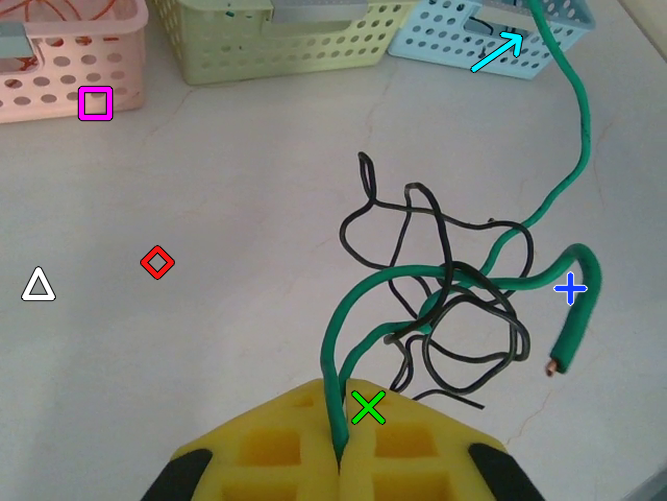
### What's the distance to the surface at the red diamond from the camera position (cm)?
26.9 centimeters.

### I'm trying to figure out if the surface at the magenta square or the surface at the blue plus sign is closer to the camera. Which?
The surface at the magenta square.

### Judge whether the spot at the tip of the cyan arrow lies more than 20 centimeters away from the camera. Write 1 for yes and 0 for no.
1

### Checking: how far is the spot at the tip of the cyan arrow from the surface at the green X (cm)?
45.8 centimeters.

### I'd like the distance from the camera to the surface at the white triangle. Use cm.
24.3 centimeters.

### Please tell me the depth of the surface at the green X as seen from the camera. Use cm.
7.8 centimeters.

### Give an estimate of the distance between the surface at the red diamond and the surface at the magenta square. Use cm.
12.4 centimeters.

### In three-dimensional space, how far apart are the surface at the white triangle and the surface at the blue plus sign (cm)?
41.1 centimeters.

